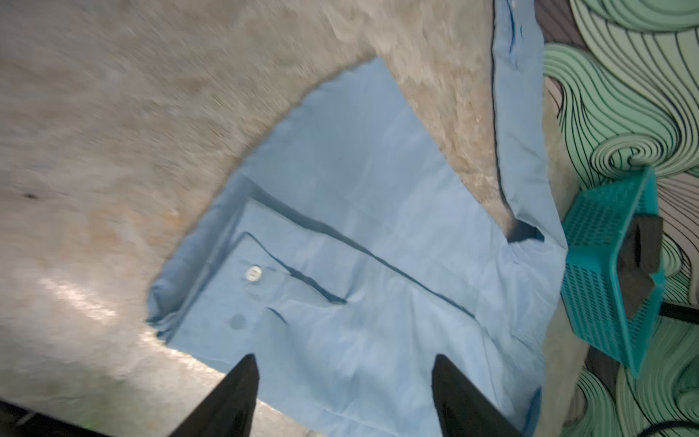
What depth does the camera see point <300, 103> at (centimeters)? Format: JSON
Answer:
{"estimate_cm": 22.9}
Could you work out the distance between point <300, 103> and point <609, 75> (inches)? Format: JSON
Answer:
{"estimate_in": 21.9}
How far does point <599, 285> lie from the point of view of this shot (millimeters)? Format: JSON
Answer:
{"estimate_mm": 449}
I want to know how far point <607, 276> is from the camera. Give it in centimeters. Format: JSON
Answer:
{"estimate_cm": 42.1}
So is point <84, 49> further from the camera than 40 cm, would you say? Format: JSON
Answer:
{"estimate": false}
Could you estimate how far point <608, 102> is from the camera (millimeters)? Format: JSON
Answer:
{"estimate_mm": 451}
